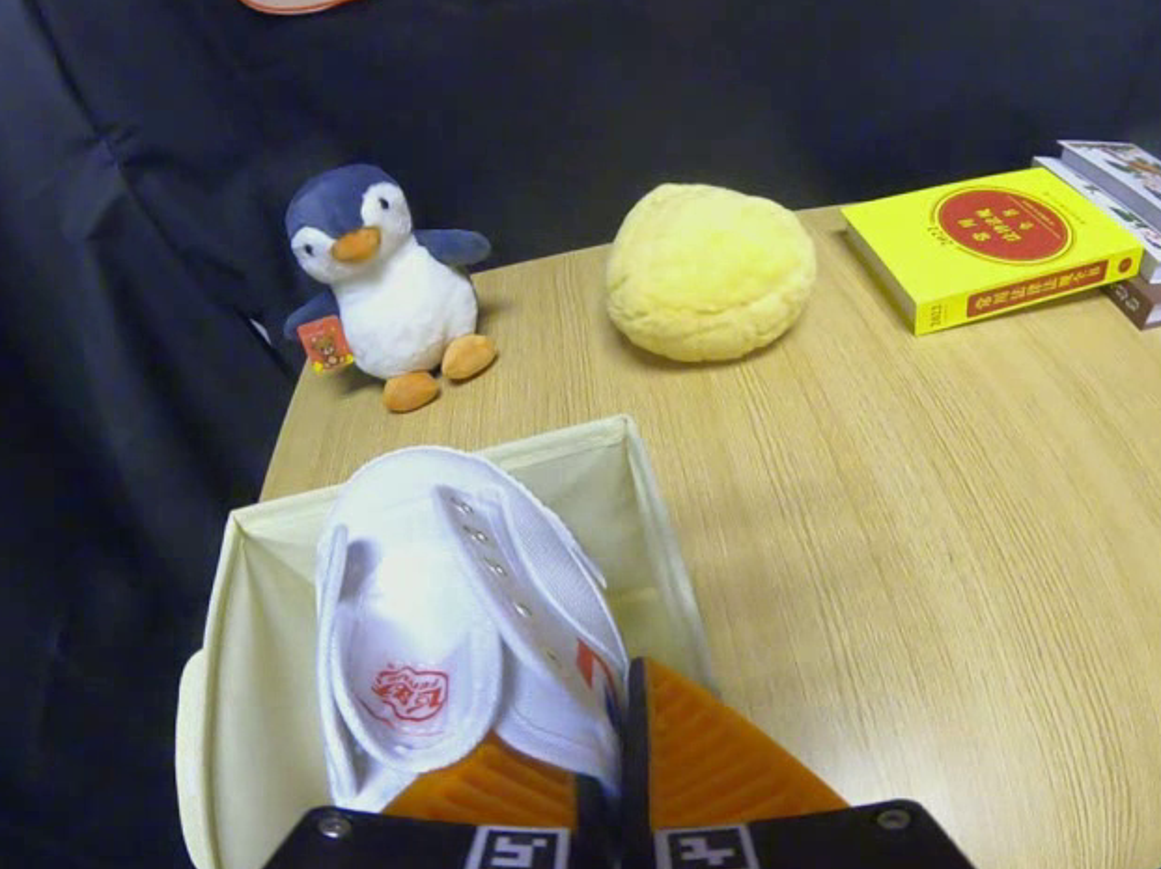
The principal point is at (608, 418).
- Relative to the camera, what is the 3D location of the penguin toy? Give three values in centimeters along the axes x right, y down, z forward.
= (-17.6, -13.6, 44.6)
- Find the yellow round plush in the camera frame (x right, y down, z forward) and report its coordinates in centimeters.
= (6.8, -12.4, 40.6)
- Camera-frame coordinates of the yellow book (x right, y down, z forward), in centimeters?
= (32.2, -16.9, 44.1)
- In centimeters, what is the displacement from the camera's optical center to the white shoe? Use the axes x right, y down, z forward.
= (-2.5, 5.2, 12.2)
